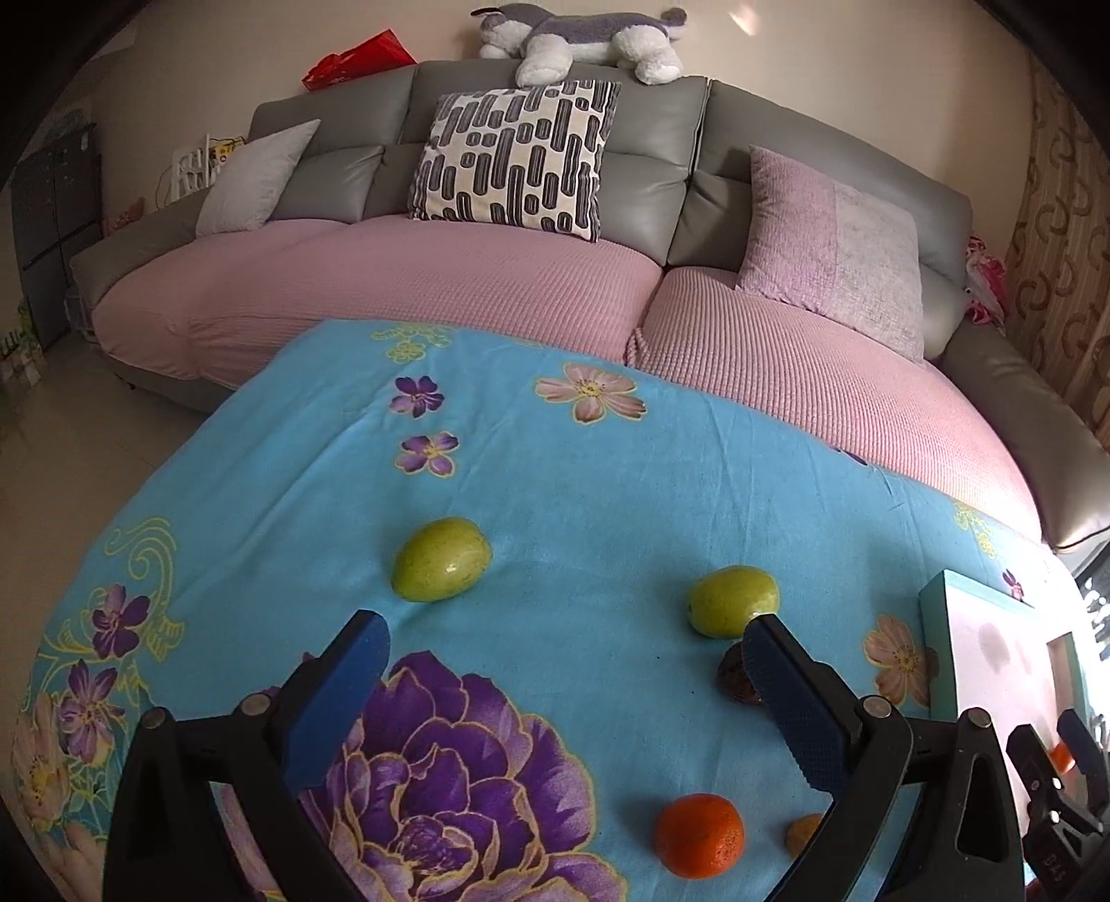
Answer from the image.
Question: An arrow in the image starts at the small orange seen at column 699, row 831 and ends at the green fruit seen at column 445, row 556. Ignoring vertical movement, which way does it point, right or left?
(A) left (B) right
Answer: A

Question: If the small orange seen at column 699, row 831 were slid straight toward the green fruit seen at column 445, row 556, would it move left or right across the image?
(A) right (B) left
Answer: B

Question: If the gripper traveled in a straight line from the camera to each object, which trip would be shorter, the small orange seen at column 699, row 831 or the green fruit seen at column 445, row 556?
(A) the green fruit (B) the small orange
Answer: B

